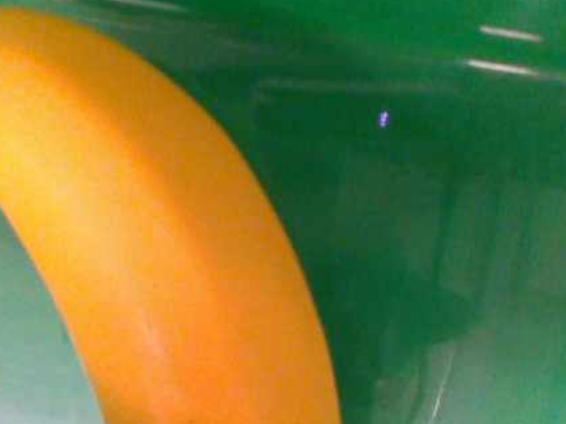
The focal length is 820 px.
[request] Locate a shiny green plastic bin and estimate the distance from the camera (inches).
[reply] 480,297, 6.9 inches
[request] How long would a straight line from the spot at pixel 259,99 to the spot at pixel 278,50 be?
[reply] 0.4 inches
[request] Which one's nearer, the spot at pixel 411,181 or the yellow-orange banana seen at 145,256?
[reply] the yellow-orange banana seen at 145,256
